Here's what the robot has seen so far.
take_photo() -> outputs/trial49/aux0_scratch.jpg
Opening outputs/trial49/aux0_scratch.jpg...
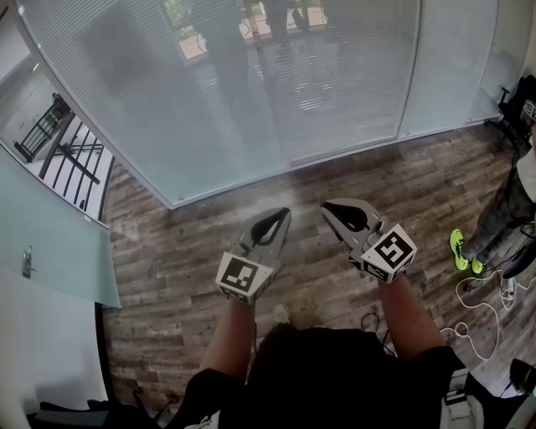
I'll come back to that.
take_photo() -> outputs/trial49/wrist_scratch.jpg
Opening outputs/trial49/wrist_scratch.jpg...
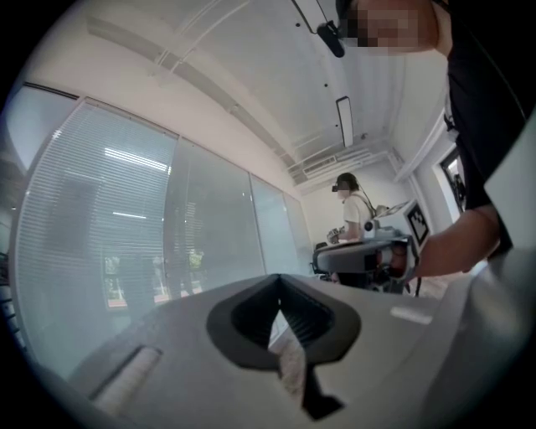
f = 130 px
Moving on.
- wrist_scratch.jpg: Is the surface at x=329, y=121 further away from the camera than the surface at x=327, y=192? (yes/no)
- No
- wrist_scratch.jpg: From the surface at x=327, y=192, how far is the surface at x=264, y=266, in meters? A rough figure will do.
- Approximately 2.5 meters
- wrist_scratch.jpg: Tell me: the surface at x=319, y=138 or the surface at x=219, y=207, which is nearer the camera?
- The surface at x=219, y=207
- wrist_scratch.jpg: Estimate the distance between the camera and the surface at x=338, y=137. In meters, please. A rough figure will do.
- Approximately 2.5 meters
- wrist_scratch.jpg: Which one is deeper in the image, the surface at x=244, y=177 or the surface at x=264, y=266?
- The surface at x=244, y=177
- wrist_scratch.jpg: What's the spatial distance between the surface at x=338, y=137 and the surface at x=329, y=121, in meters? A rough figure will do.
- Approximately 0.5 meters
